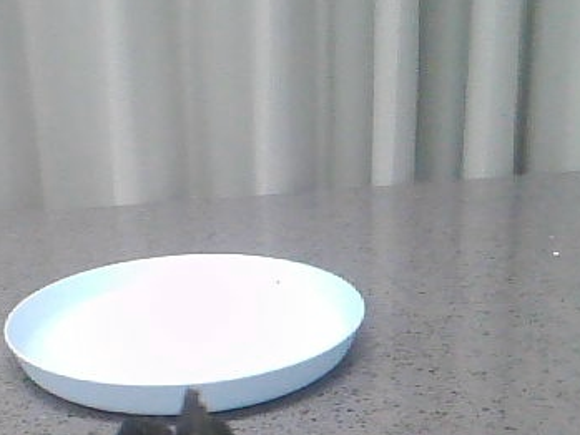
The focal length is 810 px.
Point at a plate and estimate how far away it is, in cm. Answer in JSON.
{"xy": [188, 331], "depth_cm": 44.7}
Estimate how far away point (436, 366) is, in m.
0.39
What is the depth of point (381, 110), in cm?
74.3
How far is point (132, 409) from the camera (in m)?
0.35
